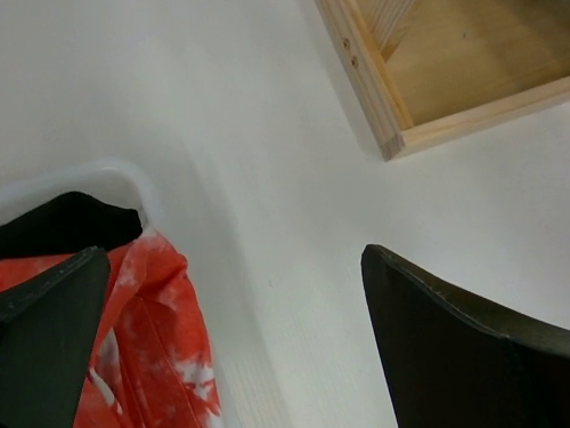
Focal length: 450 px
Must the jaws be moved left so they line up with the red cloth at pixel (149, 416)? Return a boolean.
true
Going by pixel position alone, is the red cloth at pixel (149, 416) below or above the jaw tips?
below
